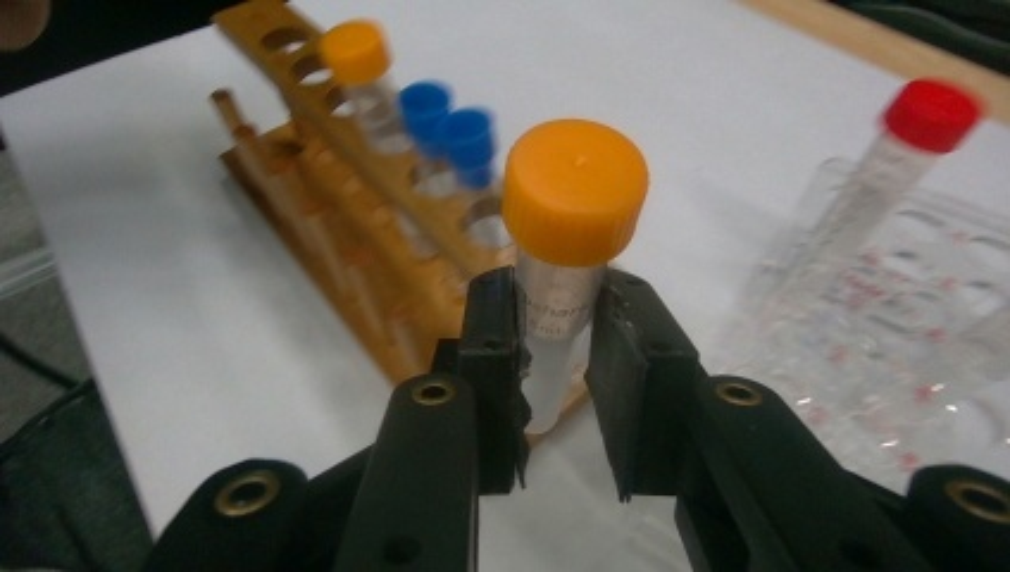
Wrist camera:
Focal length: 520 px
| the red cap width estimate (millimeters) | 19 |
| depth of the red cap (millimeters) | 139 |
